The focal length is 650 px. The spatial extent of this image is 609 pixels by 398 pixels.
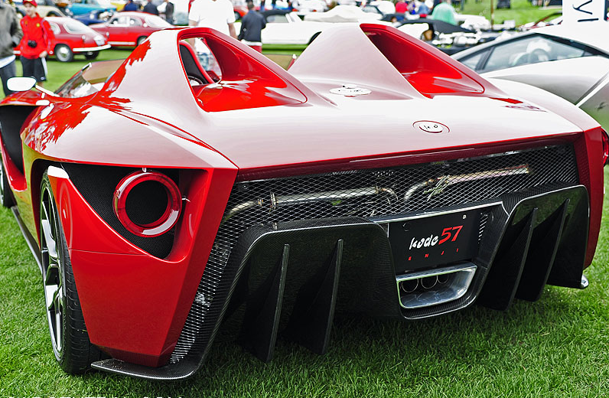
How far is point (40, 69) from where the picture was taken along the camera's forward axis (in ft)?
33.2

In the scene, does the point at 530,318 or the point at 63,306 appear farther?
the point at 530,318

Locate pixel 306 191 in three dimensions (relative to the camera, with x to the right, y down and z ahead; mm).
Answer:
(6, -23, 2014)

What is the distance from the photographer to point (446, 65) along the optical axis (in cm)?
296

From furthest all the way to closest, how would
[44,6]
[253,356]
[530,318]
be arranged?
1. [44,6]
2. [530,318]
3. [253,356]

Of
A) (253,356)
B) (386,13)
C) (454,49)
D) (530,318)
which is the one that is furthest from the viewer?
(386,13)

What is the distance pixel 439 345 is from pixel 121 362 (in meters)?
1.20

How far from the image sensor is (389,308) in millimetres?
2147

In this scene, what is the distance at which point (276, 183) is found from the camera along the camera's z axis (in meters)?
1.97

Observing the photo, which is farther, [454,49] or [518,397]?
[454,49]

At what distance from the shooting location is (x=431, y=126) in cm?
218

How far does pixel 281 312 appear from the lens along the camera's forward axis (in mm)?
2090

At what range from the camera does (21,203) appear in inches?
121

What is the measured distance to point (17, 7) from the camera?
18516 mm

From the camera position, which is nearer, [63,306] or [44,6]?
[63,306]

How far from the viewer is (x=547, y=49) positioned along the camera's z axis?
589 centimetres

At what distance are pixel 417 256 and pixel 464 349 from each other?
56 cm

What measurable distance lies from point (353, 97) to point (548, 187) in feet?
2.60

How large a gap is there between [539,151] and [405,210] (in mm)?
618

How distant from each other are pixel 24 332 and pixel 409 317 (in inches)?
62.0

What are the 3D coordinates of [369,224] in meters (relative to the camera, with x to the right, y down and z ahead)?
(0.19, 0.08, 1.92)

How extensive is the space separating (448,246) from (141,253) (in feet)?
3.35

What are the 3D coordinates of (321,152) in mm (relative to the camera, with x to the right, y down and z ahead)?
(52, -139, 1951)
